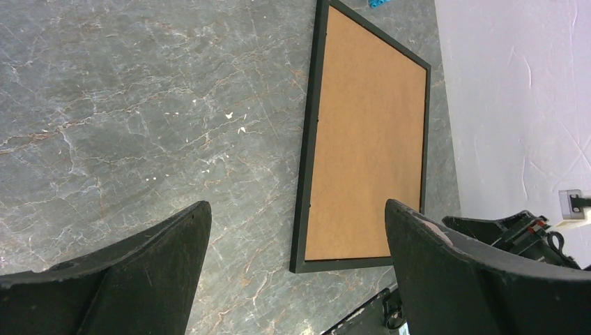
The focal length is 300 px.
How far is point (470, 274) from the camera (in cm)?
7.3
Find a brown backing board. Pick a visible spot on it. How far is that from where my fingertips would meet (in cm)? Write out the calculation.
Where the fingertips would meet: pixel (296, 206), depth ≈ 14.9 cm
Brown backing board: pixel (362, 165), depth ≈ 53.4 cm
Forward = object depth − fingertip depth = 53.4 − 14.9 = 38.5 cm
Right of the fingertips ≈ 11.1 cm
Down from the fingertips ≈ -2.3 cm
Total distance = √(forward² + right² + down²) = √(38.5² + 11.1² + (-2.3)²) = 40.1 cm
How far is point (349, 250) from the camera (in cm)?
50.2
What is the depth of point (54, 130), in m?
0.274
